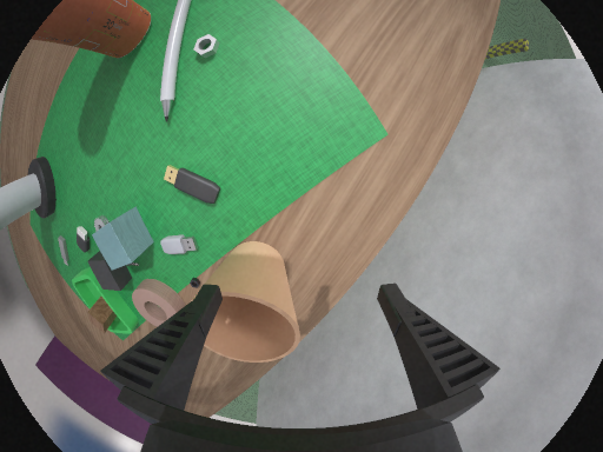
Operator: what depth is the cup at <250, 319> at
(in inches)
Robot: 6.1
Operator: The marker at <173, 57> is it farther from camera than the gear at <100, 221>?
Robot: nope
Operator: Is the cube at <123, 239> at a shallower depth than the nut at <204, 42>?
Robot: nope
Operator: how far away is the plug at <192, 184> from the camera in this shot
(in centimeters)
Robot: 13.7
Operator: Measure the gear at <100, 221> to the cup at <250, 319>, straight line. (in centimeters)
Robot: 19.0
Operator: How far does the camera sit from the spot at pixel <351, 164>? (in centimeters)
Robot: 14.8
